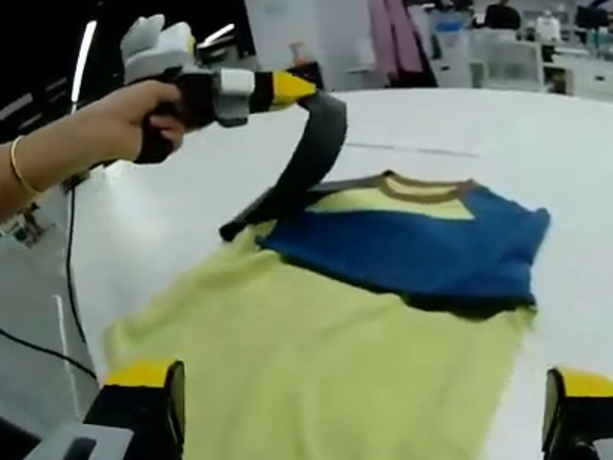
Checking point (269, 15) against point (480, 138), the one with less depth is point (480, 138).
Point (375, 268) and point (480, 138) sit about 392 millimeters from each other.
Relative to the camera, point (565, 279) sits at a depth of 200 millimeters.
